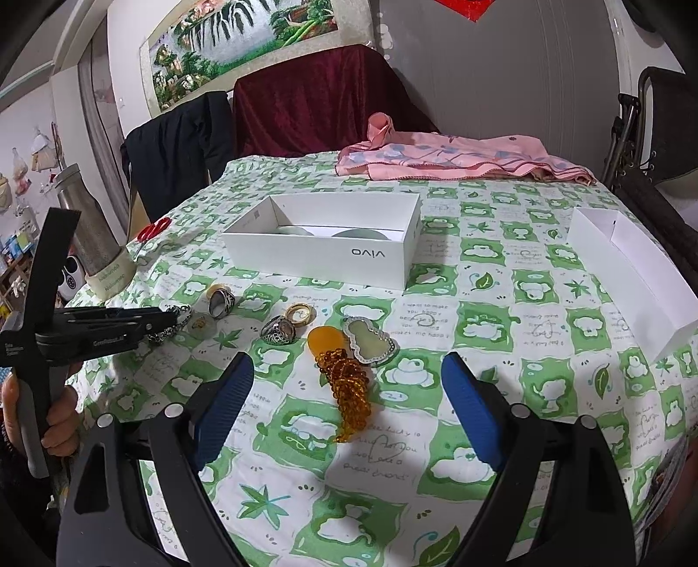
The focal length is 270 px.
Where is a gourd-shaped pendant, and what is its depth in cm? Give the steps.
Pixel: (370, 345)
Edges: (353, 354), (378, 327)
Span in pixels = √((378 - 353)² + (354 - 327)²) = 37 px
True span ≈ 2.5 cm
Distance = focal length · true span / span in pixels = 270 · 2.5 / 37 = 18.2 cm
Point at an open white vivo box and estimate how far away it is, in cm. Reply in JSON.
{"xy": [323, 257], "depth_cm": 22.2}
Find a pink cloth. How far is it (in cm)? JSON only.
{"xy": [458, 159], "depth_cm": 41.1}
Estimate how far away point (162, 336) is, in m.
0.207
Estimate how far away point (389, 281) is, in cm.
21.3
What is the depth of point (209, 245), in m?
0.334
